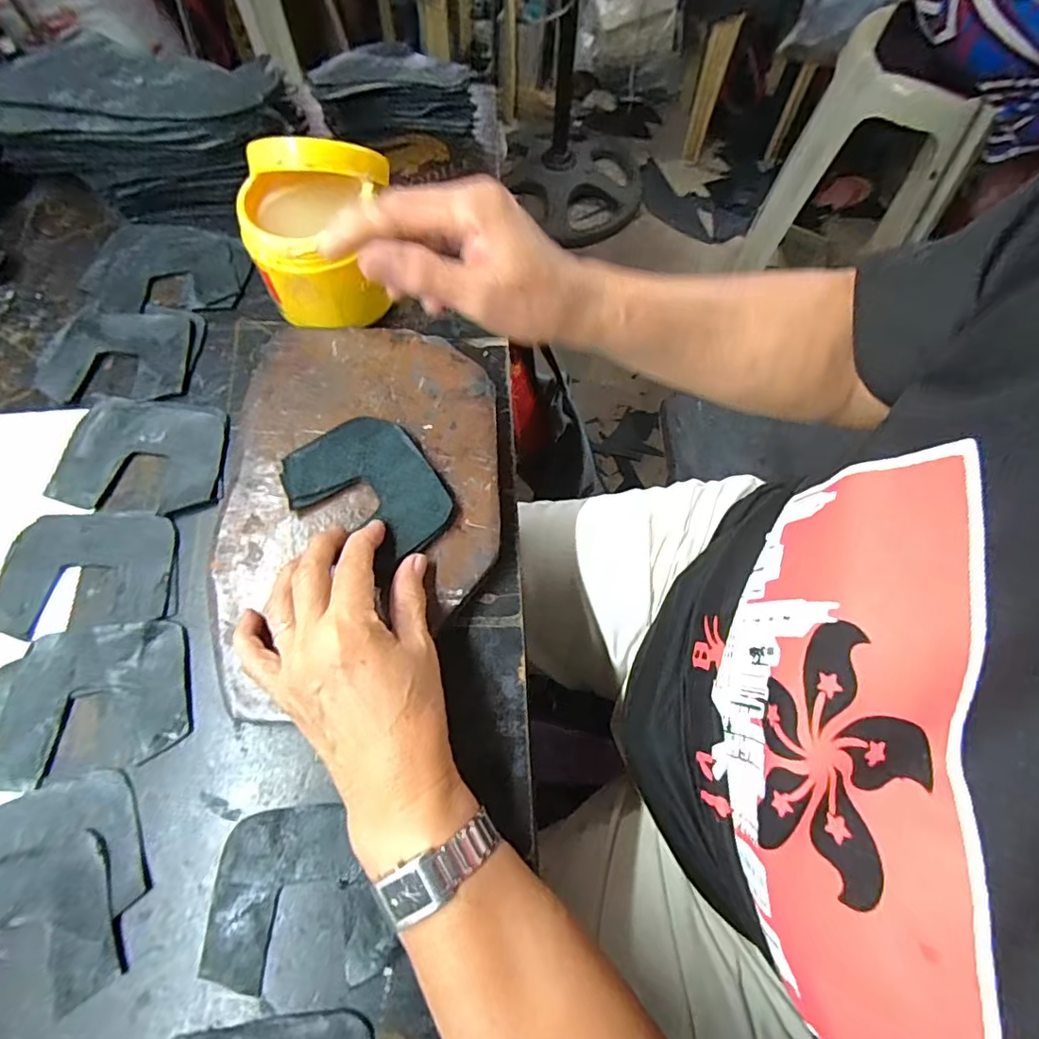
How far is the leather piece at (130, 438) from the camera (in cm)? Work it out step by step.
Opposite edges: (62, 454), (222, 467)
Real span ≈ 11.0 cm
Span in the image = √((222 - 62)² + (467 - 454)²) = 161 px
Focal length ≈ 550 px
Depth = focal length × real span / span in the image = 550 × 11.0 / 161 = 37.6 cm
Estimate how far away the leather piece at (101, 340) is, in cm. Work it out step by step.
Opposite edges: (37, 359), (191, 359)
Real span ≈ 11.5 cm
Span in the image = 191 - 37 = 154 px
Depth = focal length × real span / span in the image = 550 × 11.5 / 154 = 41.1 cm
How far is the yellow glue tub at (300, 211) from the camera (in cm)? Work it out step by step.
Opposite edges: (313, 137), (313, 328)
Real span ≈ 13.6 cm
Span in the image = 328 - 137 = 191 px
Depth = focal length × real span / span in the image = 550 × 13.6 / 191 = 39.2 cm
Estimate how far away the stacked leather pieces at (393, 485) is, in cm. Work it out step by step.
Opposite edges: (312, 439), (424, 551)
Real span ≈ 10.0 cm
Span in the image = √((424 - 312)² + (551 - 439)²) = 158 px
Depth = focal length × real span / span in the image = 550 × 10.0 / 158 = 34.8 cm
